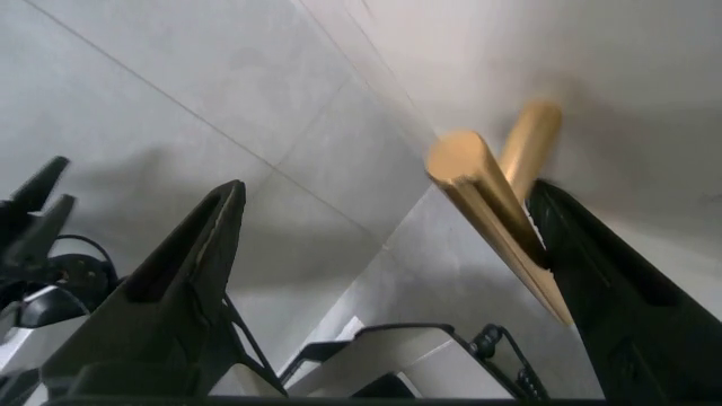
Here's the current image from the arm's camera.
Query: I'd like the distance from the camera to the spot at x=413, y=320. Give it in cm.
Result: 77.0 centimetres
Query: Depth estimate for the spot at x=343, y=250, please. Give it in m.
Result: 0.808 metres
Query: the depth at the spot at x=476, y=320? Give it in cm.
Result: 70.3 centimetres
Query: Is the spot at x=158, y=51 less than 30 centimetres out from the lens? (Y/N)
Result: N
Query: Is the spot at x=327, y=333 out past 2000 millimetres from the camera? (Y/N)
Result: N
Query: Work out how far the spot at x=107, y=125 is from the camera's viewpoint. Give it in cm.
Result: 46.8 centimetres
